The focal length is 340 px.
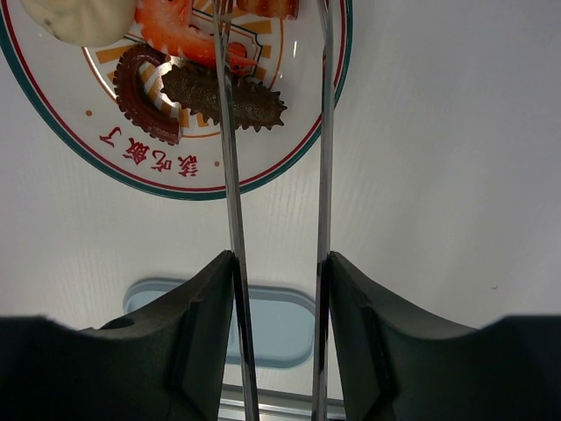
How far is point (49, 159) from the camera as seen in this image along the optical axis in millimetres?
252

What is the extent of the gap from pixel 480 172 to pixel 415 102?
2.88 inches

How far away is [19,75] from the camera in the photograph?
0.668 ft

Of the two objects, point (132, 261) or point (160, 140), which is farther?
point (132, 261)

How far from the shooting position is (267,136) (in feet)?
0.733

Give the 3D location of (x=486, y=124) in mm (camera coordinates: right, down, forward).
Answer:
(134, -59, 226)

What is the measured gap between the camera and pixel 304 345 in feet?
1.111

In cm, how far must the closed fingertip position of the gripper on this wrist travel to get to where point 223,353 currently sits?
4.6

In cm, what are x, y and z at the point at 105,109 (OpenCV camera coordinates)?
(-11.8, -6.9, 22.4)

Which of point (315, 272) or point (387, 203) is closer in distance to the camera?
point (387, 203)

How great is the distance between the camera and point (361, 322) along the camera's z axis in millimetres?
85

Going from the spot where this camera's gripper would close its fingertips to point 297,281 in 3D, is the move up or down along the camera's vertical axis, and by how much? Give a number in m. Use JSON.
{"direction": "down", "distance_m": 0.040}

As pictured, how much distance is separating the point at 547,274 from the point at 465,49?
0.665 feet

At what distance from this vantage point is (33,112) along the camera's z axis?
0.235 m

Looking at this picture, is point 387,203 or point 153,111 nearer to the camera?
point 153,111

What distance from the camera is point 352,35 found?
0.204 meters

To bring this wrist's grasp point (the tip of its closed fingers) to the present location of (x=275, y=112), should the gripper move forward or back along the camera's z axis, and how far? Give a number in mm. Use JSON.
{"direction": "forward", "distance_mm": 51}

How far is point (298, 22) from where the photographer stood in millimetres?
194

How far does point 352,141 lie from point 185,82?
0.114 metres

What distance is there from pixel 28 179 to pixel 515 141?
1.169 feet

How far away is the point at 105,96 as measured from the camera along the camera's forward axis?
222 millimetres

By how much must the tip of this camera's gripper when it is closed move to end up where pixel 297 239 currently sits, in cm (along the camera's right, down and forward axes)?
(1.3, 0.1, 12.9)

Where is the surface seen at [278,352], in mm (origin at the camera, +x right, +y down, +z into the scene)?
(-6, 139, 346)

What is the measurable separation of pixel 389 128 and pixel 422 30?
0.060 metres

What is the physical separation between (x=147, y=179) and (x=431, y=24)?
20.4 centimetres
